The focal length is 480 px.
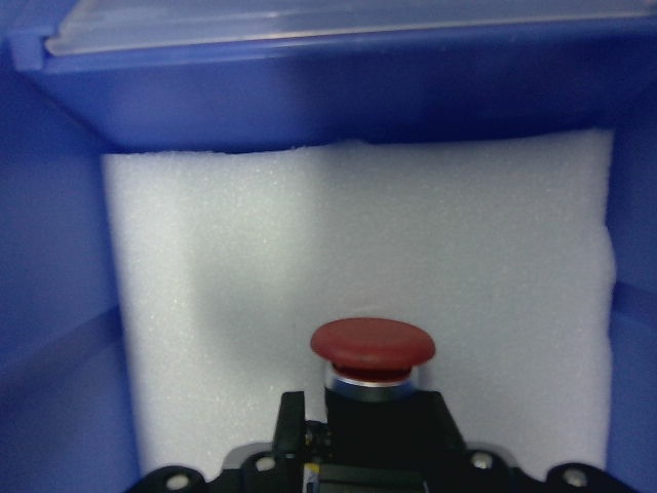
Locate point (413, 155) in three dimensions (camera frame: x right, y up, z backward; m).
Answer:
(0.029, 0.033, -0.168)

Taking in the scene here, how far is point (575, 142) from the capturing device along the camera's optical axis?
0.166 meters

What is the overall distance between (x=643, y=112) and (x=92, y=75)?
16.5 centimetres

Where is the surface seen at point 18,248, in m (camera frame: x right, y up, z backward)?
(-0.085, 0.000, -0.129)

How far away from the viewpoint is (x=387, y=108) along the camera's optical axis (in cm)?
15.0

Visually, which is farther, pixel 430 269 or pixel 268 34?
pixel 430 269

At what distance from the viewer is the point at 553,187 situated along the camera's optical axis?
16.9 cm

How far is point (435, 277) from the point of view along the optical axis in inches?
6.85

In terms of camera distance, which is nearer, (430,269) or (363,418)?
(363,418)

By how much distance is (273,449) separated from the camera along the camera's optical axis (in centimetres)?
12.0

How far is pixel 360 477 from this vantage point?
107 mm

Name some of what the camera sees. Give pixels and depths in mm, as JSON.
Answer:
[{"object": "red-capped button", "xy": [372, 349], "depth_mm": 149}]

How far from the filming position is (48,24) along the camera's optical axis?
127mm

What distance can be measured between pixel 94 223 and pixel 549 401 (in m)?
0.176

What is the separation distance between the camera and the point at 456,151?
16.8 cm

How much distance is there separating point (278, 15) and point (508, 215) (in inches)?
4.01

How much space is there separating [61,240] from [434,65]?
122 mm
